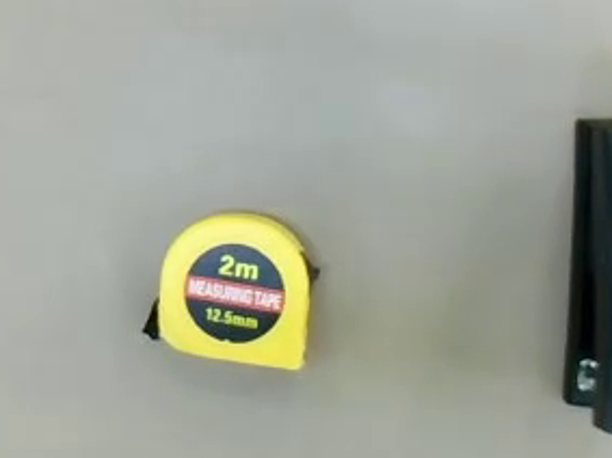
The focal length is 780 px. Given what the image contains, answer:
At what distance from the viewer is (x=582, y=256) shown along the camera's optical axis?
305 mm

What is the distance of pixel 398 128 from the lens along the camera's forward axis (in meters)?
0.305

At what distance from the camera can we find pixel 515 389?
1.059 feet

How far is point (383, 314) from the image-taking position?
1.051ft

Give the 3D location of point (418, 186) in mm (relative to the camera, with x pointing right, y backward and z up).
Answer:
(45, -309, 17)

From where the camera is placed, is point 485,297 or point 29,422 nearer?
point 485,297

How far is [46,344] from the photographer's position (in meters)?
0.334

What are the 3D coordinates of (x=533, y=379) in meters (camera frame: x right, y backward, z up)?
(0.097, -0.321, -0.063)

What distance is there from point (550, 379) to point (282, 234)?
5.17 inches

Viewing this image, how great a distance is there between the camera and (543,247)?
1.019 ft

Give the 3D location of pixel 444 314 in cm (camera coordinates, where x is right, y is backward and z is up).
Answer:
(5.7, -31.9, -3.5)

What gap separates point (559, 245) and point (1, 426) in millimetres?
264

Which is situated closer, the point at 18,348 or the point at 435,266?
the point at 435,266

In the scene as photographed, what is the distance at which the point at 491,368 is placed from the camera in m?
0.322

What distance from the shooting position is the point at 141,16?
0.303 meters

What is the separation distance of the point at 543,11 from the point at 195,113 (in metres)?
0.144

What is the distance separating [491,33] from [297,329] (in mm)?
138

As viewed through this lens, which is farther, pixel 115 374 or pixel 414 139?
pixel 115 374

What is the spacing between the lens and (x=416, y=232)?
0.313 m

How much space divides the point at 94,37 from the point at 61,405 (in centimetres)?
16.3

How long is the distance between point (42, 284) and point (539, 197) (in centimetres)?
21.2
